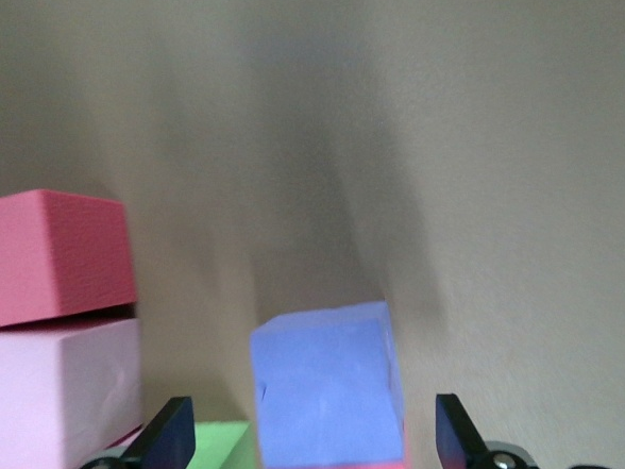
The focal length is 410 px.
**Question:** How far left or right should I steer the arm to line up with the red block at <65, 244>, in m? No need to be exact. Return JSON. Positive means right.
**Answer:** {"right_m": -0.12}

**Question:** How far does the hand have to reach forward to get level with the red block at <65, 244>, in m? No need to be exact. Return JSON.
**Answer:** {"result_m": 0.04}

